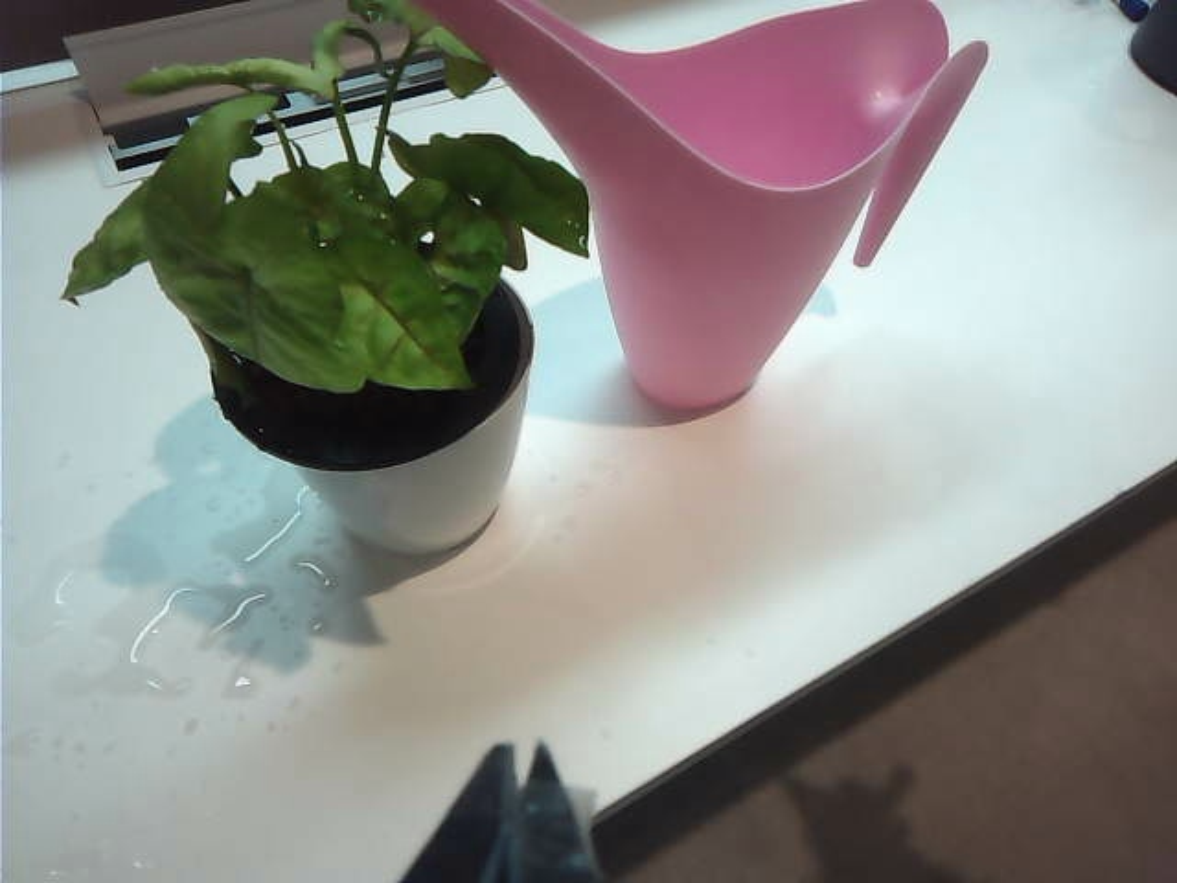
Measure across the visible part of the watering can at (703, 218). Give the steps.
Actual size ≈ 20.6 cm
Opposite edges: (703, 43), (703, 407)
Size in the image = 407 − 43 = 364 px
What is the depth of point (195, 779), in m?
0.39
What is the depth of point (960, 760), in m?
0.82
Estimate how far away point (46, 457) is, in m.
0.49
